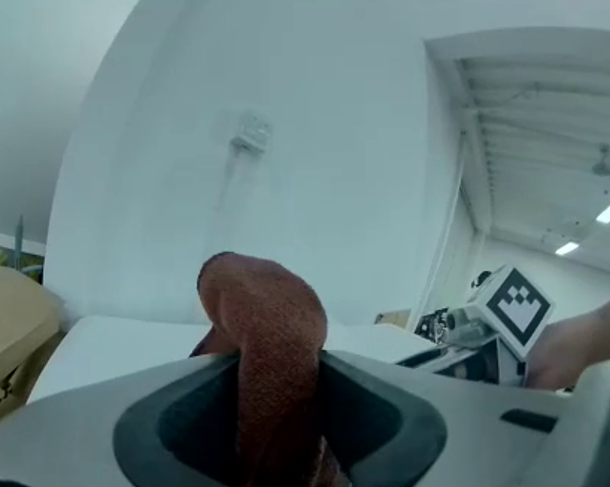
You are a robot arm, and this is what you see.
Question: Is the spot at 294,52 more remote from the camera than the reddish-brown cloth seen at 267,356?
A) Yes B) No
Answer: A) Yes

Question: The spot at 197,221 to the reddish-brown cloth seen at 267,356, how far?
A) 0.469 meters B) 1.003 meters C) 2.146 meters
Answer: A) 0.469 meters

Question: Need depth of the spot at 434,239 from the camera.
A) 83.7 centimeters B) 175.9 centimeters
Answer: B) 175.9 centimeters

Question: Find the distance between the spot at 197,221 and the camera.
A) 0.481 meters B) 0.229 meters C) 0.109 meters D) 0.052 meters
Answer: A) 0.481 meters

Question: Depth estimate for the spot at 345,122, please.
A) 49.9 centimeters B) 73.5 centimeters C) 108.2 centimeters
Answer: B) 73.5 centimeters

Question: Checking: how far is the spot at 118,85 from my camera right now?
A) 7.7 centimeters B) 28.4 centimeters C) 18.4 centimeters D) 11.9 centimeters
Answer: B) 28.4 centimeters

